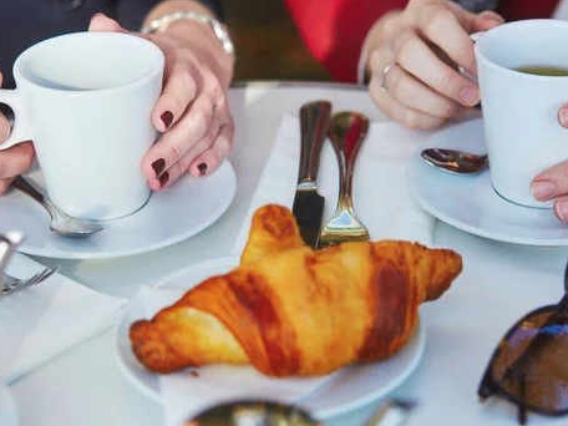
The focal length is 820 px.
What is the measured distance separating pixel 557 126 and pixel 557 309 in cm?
19

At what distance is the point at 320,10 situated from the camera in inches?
49.4

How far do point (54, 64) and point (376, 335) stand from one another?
0.38 m

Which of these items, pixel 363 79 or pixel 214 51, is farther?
pixel 363 79

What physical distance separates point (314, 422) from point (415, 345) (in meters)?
0.14

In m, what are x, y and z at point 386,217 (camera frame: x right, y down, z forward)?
(0.09, 0.00, 0.72)

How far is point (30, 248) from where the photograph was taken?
0.65 meters

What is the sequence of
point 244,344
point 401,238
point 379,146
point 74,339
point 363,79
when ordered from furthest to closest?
point 363,79 → point 379,146 → point 401,238 → point 74,339 → point 244,344

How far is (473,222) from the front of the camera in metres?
0.68

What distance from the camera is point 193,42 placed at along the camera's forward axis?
89 centimetres

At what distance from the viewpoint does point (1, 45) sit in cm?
114

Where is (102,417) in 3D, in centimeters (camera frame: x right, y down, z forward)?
(-11, 13, 51)

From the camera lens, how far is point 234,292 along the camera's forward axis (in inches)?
19.1

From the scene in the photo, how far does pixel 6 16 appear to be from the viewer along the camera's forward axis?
1.12 meters

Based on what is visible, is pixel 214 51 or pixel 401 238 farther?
pixel 214 51

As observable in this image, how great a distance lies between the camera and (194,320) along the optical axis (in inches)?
19.3

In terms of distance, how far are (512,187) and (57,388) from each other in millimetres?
414

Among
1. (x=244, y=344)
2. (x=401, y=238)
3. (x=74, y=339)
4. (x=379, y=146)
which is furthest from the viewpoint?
(x=379, y=146)

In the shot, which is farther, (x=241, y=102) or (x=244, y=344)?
(x=241, y=102)

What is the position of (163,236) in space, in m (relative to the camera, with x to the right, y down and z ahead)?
(-0.10, 0.02, 0.67)

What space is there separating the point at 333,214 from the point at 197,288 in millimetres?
235

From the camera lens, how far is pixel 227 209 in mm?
744

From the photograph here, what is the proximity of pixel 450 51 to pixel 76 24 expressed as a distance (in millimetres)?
587
